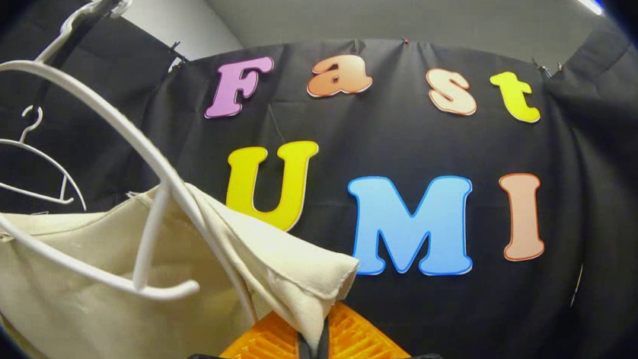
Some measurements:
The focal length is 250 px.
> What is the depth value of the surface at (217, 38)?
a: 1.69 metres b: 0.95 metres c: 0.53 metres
a
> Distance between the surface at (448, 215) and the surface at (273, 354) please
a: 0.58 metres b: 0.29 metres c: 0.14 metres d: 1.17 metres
a
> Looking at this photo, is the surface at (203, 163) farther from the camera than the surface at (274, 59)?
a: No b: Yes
a
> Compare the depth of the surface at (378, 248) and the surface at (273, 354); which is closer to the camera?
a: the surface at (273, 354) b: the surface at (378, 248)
a
